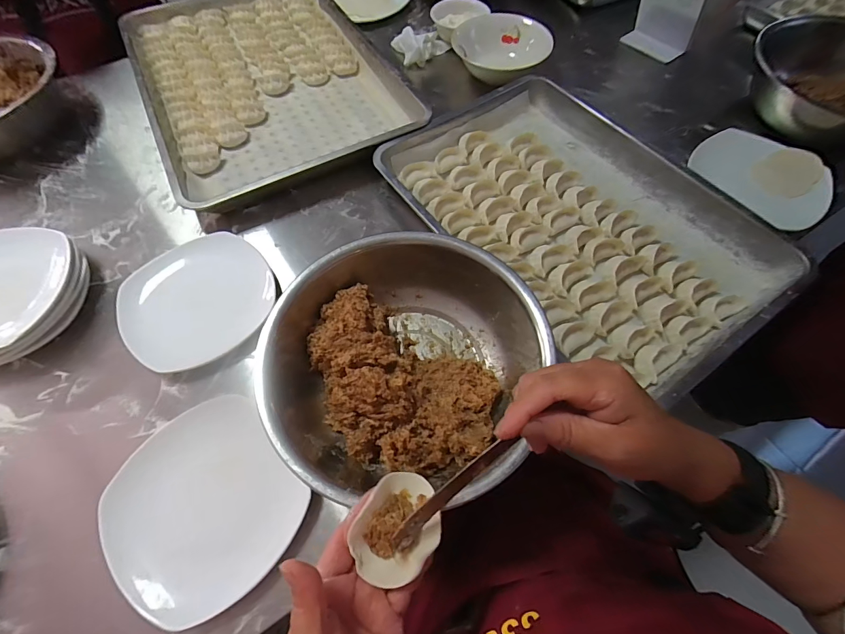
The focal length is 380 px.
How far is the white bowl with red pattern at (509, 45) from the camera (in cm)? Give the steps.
Opposite edges: (451, 46), (554, 46)
Real size ≈ 18.7 cm
Size in the image = 554 - 451 = 103 px
Distance = focal length × real size / size in the image = 380 × 18.7 / 103 = 69.0 cm
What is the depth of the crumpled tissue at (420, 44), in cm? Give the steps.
Opposite edges: (404, 66), (442, 40)
Real size ≈ 8.9 cm
Size in the image = √((442 - 404)² + (66 - 40)²) = 46 px
Distance = focal length × real size / size in the image = 380 × 8.9 / 46 = 73.5 cm
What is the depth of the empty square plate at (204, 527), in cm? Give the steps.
Opposite edges: (111, 575), (282, 460)
Real size ≈ 20.4 cm
Size in the image = √((282 - 111)² + (575 - 460)²) = 206 px
Distance = focal length × real size / size in the image = 380 × 20.4 / 206 = 37.6 cm
